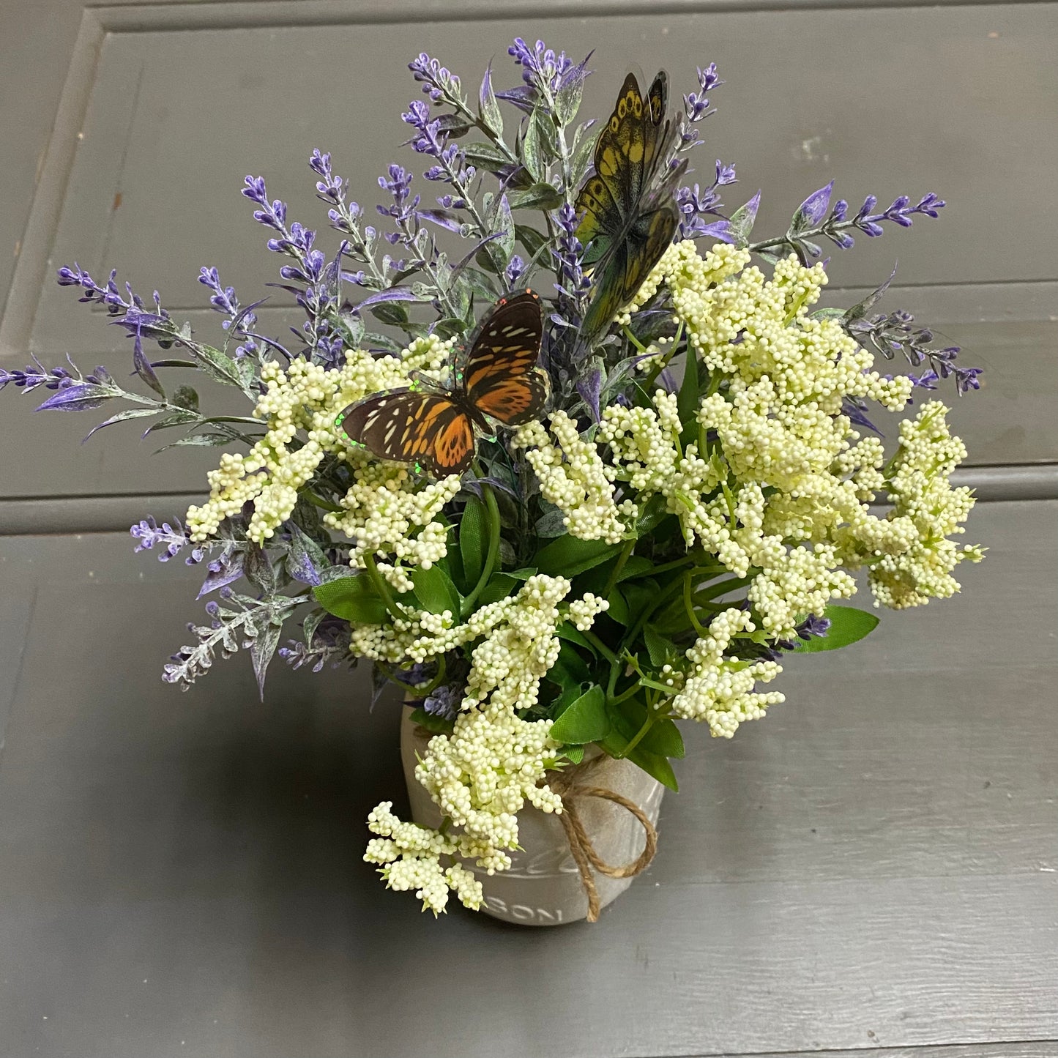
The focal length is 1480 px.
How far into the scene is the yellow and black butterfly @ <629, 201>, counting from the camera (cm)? about 43.2cm
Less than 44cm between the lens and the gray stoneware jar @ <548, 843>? no
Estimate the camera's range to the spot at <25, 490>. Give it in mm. about 769mm
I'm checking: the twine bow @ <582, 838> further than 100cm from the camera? no
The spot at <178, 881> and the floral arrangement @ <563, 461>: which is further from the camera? the spot at <178, 881>
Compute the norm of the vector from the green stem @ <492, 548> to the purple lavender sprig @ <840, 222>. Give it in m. about 0.162m
